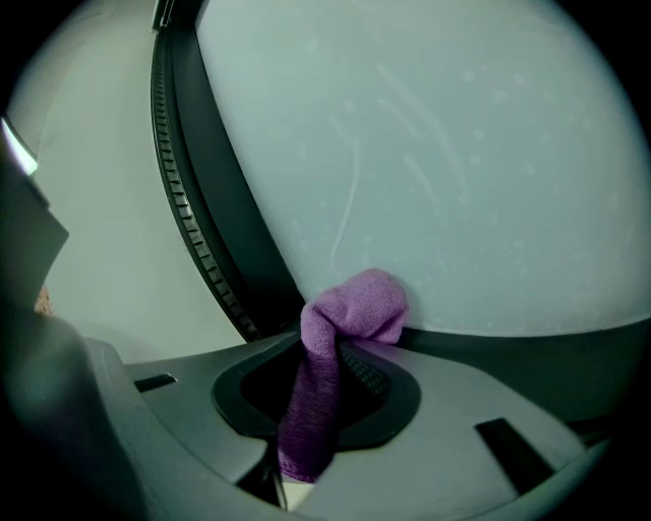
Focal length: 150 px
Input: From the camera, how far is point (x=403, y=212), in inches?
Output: 2.7
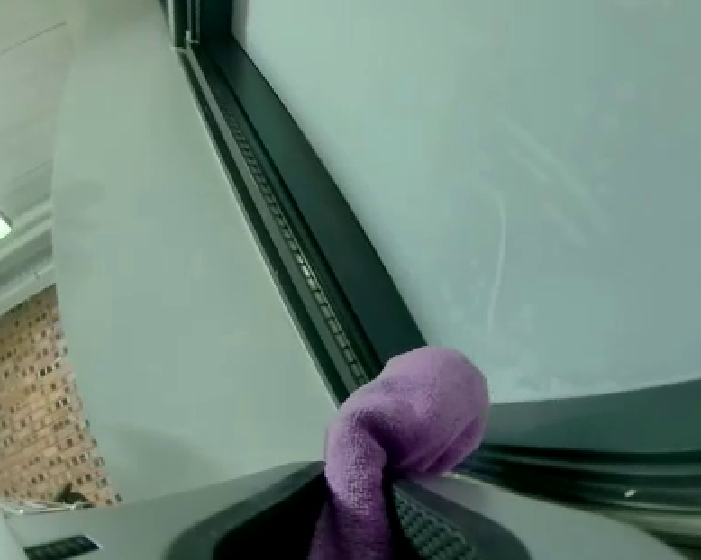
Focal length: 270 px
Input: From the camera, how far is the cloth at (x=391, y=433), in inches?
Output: 3.5
